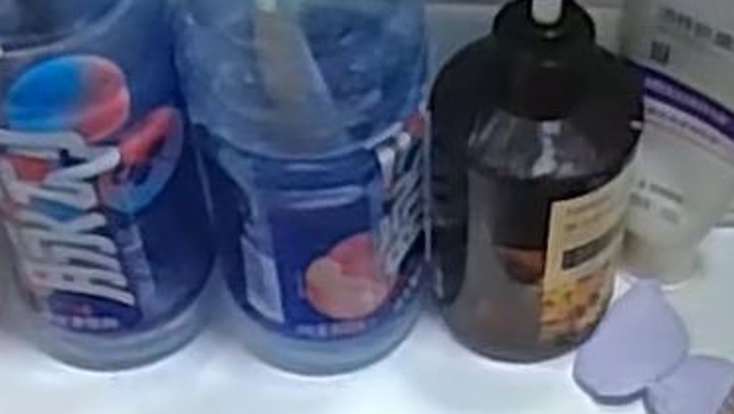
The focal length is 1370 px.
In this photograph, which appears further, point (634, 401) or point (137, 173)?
point (634, 401)

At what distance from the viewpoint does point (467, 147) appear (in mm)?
428

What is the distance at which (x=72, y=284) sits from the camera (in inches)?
17.80

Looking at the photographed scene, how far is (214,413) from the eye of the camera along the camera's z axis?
0.483 meters

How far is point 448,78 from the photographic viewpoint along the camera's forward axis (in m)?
0.425

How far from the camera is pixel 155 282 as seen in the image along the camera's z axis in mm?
460

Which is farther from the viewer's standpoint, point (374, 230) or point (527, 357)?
point (527, 357)

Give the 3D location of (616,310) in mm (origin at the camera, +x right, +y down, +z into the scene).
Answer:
(90, 37, 485)

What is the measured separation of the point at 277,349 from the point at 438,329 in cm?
5.8

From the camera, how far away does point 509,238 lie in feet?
1.444

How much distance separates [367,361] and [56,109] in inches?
6.02

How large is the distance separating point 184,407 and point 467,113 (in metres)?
0.150

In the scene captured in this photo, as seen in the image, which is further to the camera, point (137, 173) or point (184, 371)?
point (184, 371)

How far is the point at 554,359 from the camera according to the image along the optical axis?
48.2 cm

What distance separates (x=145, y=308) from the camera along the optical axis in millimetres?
464

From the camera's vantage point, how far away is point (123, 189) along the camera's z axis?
421 millimetres

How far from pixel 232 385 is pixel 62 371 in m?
0.059

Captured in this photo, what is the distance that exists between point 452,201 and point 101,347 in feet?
0.430

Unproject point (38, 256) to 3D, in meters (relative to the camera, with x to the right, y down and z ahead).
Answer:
(-0.103, 0.016, 0.442)

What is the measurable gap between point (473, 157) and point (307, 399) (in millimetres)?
111

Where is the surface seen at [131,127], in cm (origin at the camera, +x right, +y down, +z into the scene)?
(-6.8, -2.3, 40.9)
